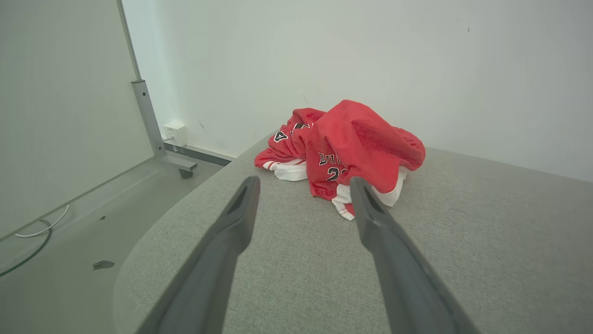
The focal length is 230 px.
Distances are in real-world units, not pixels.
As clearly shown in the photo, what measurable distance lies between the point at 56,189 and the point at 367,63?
97.2 cm

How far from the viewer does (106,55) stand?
0.673 m

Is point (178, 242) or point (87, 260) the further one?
point (87, 260)

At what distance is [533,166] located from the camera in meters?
0.582

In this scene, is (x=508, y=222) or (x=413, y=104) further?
(x=413, y=104)

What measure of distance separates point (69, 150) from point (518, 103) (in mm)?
1241

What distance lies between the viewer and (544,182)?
0.370 metres

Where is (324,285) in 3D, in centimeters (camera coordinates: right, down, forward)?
(2.8, 11.1, 22.6)

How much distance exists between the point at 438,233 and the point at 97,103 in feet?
3.117

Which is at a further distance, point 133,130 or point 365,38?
point 133,130

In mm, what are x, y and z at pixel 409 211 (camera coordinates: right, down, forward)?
(151, 46, 298)

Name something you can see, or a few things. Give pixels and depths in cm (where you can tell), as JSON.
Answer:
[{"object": "garment", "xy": [344, 146], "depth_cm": 25.0}, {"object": "cable", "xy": [33, 235]}]

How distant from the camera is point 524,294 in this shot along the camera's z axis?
20.9 cm

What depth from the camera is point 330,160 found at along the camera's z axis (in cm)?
29.0

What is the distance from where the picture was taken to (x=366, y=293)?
21.8 cm

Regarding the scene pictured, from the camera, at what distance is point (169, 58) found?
0.864 metres

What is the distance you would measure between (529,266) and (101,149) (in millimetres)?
1041

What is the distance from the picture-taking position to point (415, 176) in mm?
362
